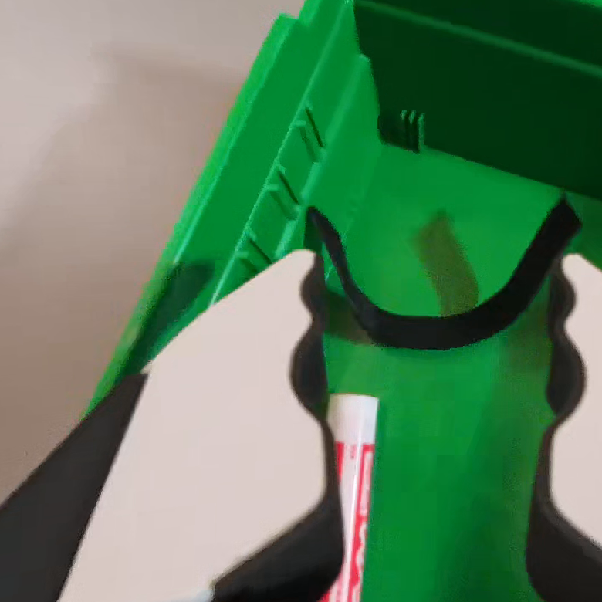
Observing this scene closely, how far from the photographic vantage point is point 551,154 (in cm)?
23.4

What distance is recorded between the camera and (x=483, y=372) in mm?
242

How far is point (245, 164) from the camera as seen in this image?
0.18 metres

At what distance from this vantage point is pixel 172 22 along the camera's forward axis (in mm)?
316

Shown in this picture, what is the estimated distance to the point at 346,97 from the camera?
0.23 m

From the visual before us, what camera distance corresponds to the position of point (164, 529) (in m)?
0.08

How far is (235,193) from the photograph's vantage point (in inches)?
7.29

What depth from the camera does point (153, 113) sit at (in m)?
0.31

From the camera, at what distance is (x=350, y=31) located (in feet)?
0.70
